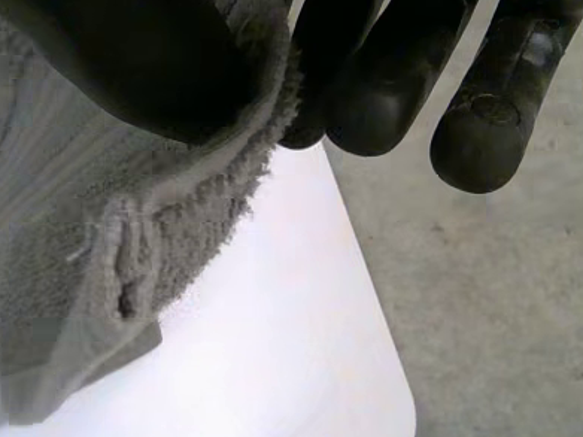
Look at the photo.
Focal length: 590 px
**How far away does the spot at [564, 361] sit from the point where this was shot? Answer in metres. Just the number.**
0.684

**Estimate the true distance between the spot at [295, 208] and the spot at [512, 412]. Answer in metres. Just the number.**
0.365

**Tell me if the spot at [325, 300] is beyond 2 metres from the camera.**
No.

**What is the distance between the camera and the spot at [295, 208]? Answer in metres. Just the number.**
0.684

**What's the distance from my viewpoint to the spot at [318, 190]? Answer in metres. Just the number.**
0.735

**I want to know how far the spot at [455, 208] is from the camera. Answer in metres. Just the number.**
0.712

**I'd like the distance from the camera to the spot at [455, 384]. Answer in metres. Just the number.**
0.754

